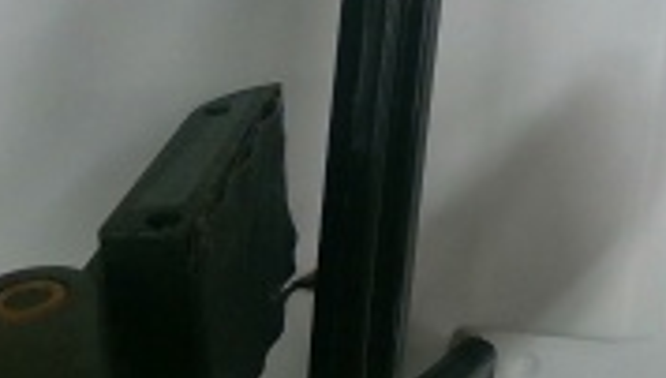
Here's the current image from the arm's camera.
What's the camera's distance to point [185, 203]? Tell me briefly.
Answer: 7.9 cm or so.
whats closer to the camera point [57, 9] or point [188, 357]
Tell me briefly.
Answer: Point [188, 357] is nearer.
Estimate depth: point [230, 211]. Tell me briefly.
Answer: It's roughly 8.4 cm from the lens.
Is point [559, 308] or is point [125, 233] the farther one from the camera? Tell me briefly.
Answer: Point [559, 308] is the farther one.
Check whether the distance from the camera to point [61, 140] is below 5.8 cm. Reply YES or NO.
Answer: NO
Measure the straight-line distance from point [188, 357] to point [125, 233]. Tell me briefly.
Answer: Roughly 1.3 cm in a straight line.
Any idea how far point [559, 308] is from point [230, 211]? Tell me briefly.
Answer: Estimated: 7.8 cm.
